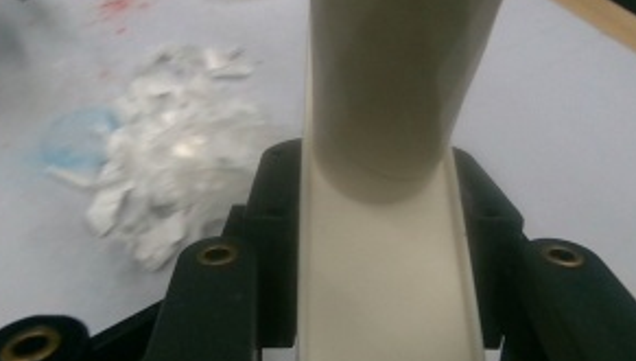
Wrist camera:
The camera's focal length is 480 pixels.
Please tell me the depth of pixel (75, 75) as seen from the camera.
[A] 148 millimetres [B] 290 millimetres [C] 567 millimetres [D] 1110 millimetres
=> B
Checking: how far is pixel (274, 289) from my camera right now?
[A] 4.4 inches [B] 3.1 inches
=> B
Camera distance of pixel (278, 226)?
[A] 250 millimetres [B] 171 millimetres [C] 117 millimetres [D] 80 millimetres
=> D
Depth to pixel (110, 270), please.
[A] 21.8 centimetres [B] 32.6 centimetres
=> A
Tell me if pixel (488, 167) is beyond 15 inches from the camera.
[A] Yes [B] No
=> B
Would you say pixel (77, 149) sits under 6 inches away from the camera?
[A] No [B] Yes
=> A
